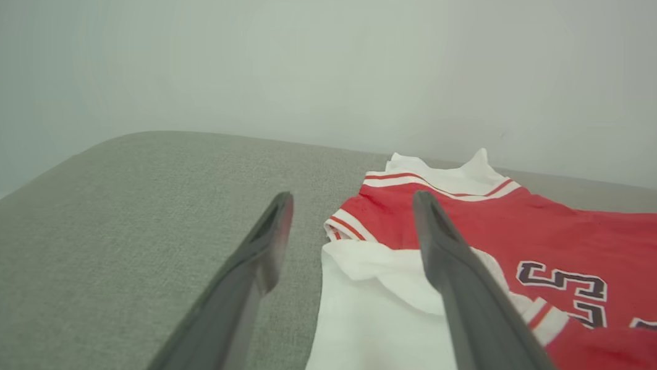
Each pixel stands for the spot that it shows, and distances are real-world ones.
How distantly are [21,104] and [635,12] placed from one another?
106.0 cm

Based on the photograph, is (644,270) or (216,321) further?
(644,270)

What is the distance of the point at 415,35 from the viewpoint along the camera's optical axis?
45.7 centimetres

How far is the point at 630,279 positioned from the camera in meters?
0.21

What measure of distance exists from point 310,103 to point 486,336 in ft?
1.65

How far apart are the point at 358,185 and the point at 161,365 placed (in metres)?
0.27

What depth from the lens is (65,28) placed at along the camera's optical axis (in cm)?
50.5

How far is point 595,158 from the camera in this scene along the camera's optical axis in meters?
0.51

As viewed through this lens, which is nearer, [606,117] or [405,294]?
[405,294]

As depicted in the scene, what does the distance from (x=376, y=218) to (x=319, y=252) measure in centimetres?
5.4

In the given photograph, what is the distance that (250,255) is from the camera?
8.1cm

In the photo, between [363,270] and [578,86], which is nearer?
[363,270]

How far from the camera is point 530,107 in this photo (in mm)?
486

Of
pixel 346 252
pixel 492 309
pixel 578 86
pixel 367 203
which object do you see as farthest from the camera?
pixel 578 86

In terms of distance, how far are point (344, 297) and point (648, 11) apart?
606mm

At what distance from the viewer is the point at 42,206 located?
0.28 metres

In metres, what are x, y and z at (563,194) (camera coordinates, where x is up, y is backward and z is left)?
(-0.011, -0.338, -0.284)

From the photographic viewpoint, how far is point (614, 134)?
0.48 m

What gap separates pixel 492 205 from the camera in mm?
273

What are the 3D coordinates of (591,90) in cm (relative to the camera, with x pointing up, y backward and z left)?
(15.9, -45.8, -43.6)

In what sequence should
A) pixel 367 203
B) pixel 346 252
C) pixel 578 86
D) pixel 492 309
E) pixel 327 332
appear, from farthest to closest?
pixel 578 86
pixel 367 203
pixel 346 252
pixel 327 332
pixel 492 309

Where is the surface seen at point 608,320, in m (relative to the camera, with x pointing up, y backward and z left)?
(-0.093, -0.181, -0.191)

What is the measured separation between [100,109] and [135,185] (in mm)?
379
